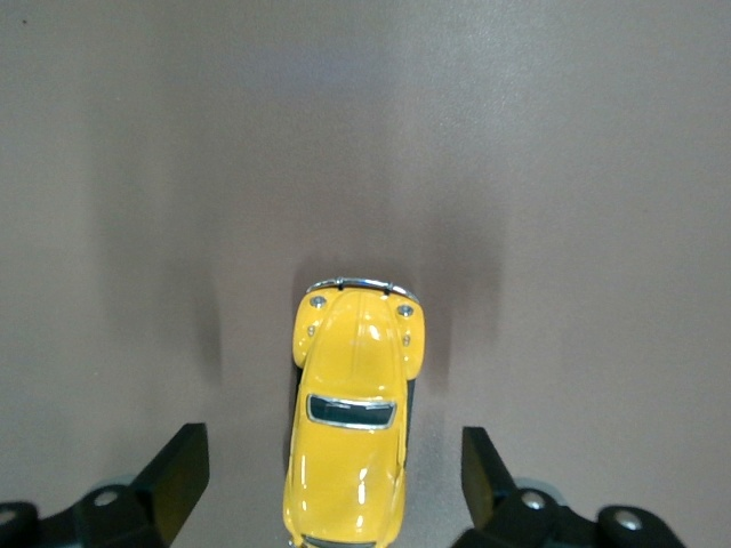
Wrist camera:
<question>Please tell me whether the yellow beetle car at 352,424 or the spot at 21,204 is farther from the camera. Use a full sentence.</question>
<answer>Of the yellow beetle car at 352,424 and the spot at 21,204, the more distant from the viewpoint is the spot at 21,204.</answer>
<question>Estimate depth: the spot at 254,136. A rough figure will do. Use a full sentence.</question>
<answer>From the look of it, the spot at 254,136 is 16 cm from the camera.</answer>
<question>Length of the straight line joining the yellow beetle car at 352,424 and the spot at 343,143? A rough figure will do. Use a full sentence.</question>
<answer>The 3D distance between the yellow beetle car at 352,424 and the spot at 343,143 comes to 10 cm.</answer>
